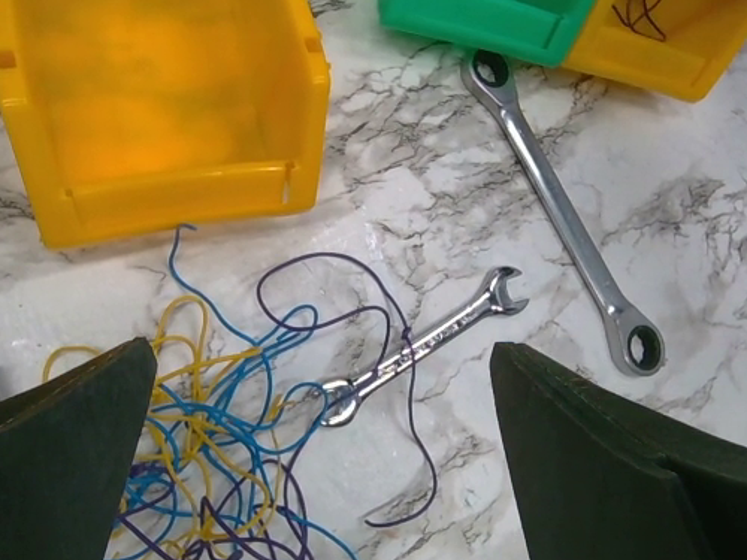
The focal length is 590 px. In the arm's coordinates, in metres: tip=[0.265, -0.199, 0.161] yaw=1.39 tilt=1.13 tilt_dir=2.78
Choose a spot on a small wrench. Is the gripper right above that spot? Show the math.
Small wrench: pixel (348, 393)
Going straight down, the gripper lands at: (229, 385)
Error right in the image ≈ 0.060 m
Error up in the image ≈ -0.002 m
Image right, in the arm's axes = (cos(yaw), sin(yaw)) = (cos(1.39), sin(1.39)) = (0.180, 0.984)
Image up, in the arm's axes = (-sin(yaw), cos(yaw)) = (-0.984, 0.180)
Move = error right · image right + error up · image up = 0.060 · (0.180, 0.984) + (-0.002) · (-0.984, 0.180) = (0.013, 0.059) m
New position = tip + move = (0.265, -0.199) + (0.013, 0.059) = (0.278, -0.140) m
Distance to move = √(0.013² + 0.059²) = 0.060 m
Lined up (within 0.02 m)? 0.060 ≥ 0.02, so no
